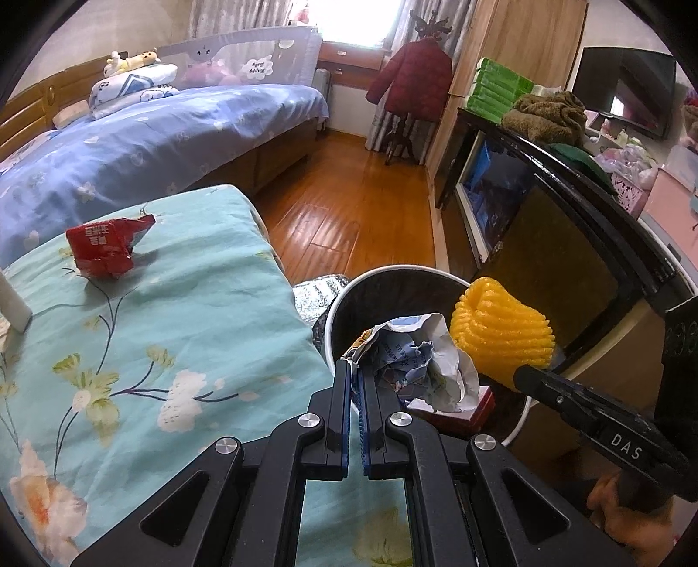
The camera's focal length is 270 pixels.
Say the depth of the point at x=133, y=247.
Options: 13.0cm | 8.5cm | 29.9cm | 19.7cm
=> 19.7cm
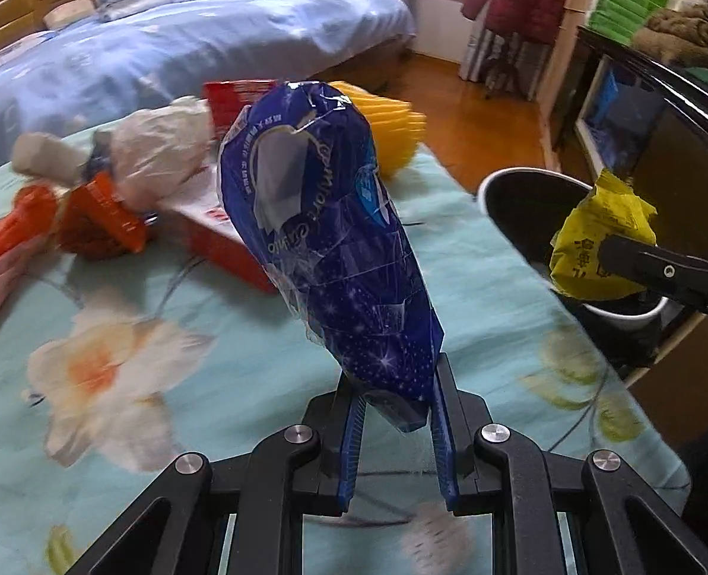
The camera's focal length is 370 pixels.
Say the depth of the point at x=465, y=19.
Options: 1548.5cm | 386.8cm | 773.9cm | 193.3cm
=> 193.3cm
